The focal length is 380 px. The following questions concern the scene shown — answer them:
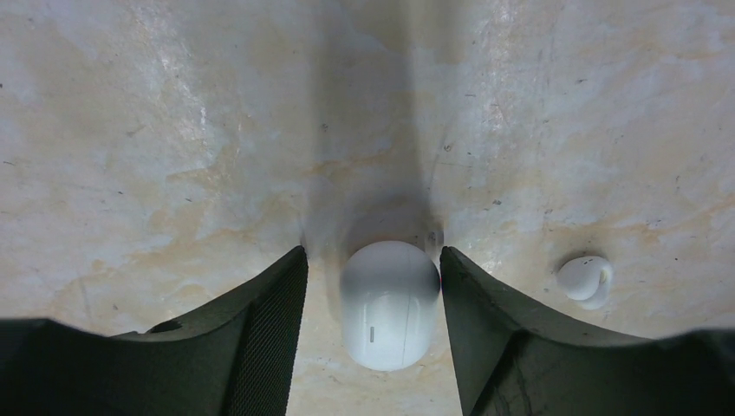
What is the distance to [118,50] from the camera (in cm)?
10.5

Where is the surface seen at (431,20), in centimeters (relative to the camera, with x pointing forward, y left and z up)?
(10.5, -1.6, 5.3)

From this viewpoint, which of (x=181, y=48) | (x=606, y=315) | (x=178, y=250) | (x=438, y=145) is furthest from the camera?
(x=606, y=315)

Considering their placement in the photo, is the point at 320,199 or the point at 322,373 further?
the point at 322,373

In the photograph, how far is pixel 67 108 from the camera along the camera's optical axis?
0.374ft

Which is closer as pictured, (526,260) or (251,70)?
(251,70)

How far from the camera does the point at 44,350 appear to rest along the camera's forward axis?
3.5 centimetres

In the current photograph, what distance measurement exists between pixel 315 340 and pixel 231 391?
0.12m

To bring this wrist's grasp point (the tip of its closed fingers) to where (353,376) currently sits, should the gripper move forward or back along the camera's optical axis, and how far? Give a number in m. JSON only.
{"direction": "forward", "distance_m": 0.058}

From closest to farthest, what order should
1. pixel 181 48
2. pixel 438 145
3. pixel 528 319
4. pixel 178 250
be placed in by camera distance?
1. pixel 528 319
2. pixel 181 48
3. pixel 438 145
4. pixel 178 250

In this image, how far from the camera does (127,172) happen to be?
128 millimetres

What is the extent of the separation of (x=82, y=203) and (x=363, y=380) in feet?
0.52

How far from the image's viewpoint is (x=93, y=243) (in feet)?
0.47

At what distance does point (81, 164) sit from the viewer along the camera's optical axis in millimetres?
125

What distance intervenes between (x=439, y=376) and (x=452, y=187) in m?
0.13

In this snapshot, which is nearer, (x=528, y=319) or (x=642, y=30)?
(x=528, y=319)

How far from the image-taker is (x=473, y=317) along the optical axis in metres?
0.10

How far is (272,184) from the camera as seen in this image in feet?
0.44

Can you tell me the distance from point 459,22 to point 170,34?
0.08 metres

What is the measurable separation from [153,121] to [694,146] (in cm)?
18.6

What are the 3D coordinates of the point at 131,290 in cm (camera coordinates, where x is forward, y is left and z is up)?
(16.0, 10.5, -3.6)

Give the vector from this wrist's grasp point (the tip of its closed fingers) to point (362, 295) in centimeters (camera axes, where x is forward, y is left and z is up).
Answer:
(-1.0, 0.4, -1.3)

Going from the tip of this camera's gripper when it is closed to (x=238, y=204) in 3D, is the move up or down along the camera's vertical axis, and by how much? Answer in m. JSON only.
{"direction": "up", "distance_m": 0.021}

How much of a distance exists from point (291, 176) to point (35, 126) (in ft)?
0.26

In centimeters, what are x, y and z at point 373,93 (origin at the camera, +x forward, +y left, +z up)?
(11.6, 0.0, 3.6)

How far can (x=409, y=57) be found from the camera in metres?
0.11

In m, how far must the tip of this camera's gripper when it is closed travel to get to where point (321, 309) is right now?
0.04
